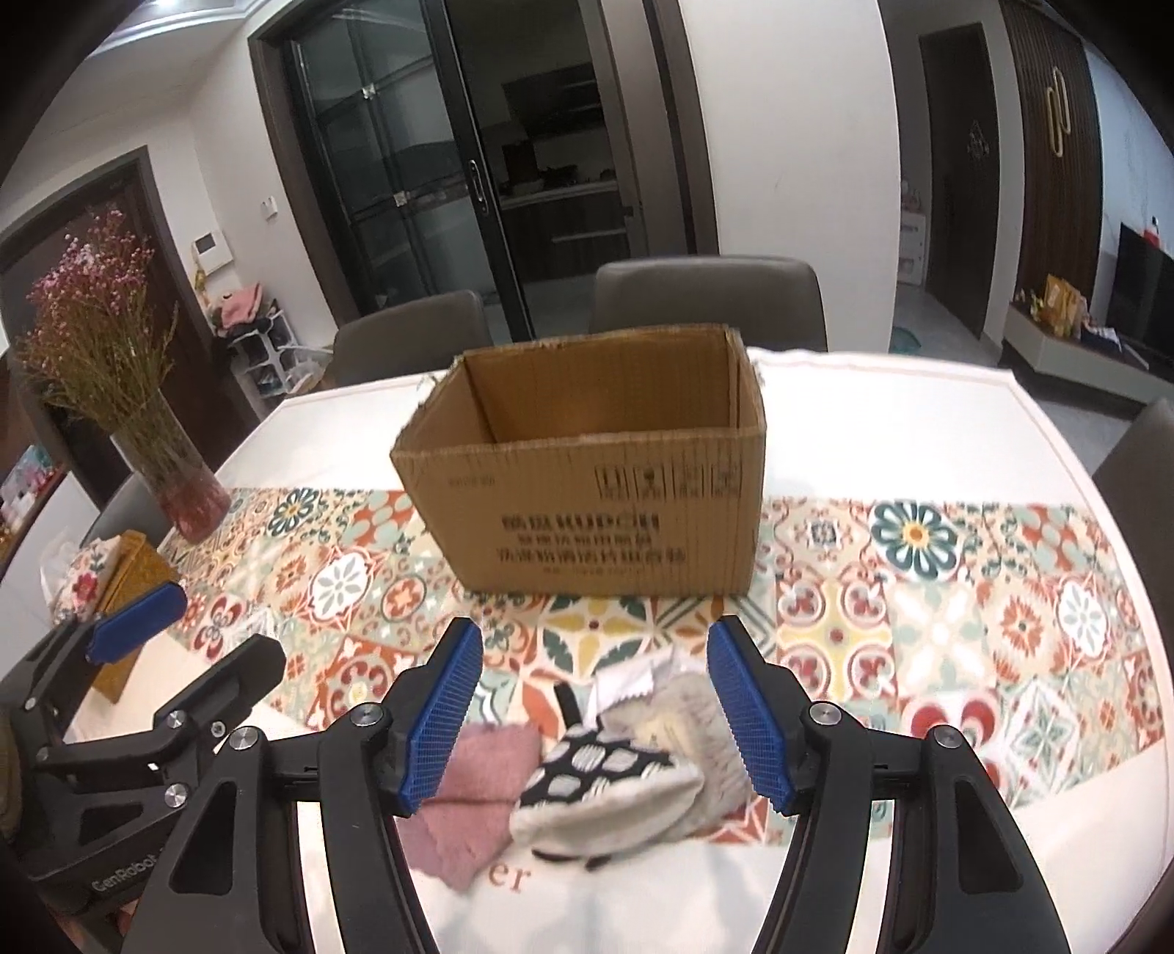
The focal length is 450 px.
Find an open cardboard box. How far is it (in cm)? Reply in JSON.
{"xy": [602, 507], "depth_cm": 26.9}
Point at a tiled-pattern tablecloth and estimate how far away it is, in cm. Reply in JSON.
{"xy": [947, 624], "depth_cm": 26.0}
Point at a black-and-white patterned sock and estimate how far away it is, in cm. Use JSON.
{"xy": [606, 782], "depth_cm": 19.6}
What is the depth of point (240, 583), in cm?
44.3
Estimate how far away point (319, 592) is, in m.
0.409
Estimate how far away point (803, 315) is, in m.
0.590
